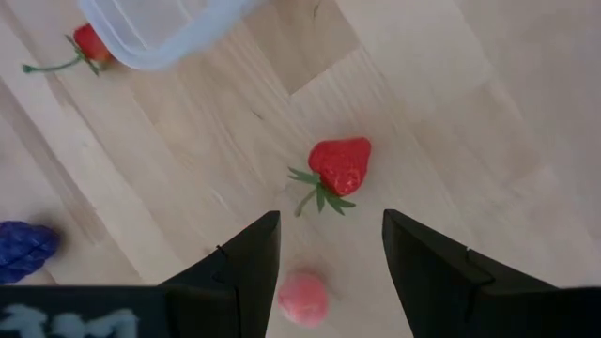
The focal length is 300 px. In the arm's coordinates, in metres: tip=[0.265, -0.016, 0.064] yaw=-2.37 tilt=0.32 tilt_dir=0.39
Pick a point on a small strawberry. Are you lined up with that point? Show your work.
Small strawberry: pixel (339, 158)
Spot straight below the gripper: (350, 185)
Error right in the image ≈ -0.007 m
Error up in the image ≈ 0.014 m
Image right, in the arm's axes = (cos(yaw), sin(yaw)) = (cos(-2.37), sin(-2.37)) = (-0.717, -0.697)
Image up, in the arm's axes = (-sin(yaw), cos(yaw)) = (0.697, -0.717)
Move = error right · image right + error up · image up = -0.007 · (-0.717, -0.697) + 0.014 · (0.697, -0.717) = (0.015, -0.005) m
Target = tip + move = (0.265, -0.016) + (0.015, -0.005) = (0.280, -0.021) m
Distance to move = √(0.015² + (-0.005)²) = 0.016 m
Lined up (within 0.02 m)? 0.016 < 0.02, so yes
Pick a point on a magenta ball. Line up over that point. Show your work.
Magenta ball: pixel (301, 294)
Spot straight below the gripper: (350, 185)
Error right in the image ≈ -0.027 m
Error up in the image ≈ -0.072 m
Image right, in the arm's axes = (cos(yaw), sin(yaw)) = (cos(-2.37), sin(-2.37)) = (-0.717, -0.697)
Image up, in the arm's axes = (-sin(yaw), cos(yaw)) = (0.697, -0.717)
Move = error right · image right + error up · image up = -0.027 · (-0.717, -0.697) + (-0.072) · (0.697, -0.717) = (-0.031, 0.070) m
Target = tip + move = (0.265, -0.016) + (-0.031, 0.070) = (0.234, 0.054) m
Distance to move = √((-0.031)² + 0.070²) = 0.077 m
Lined up to begin with (within 0.02 m)? 0.077 ≥ 0.02, so no
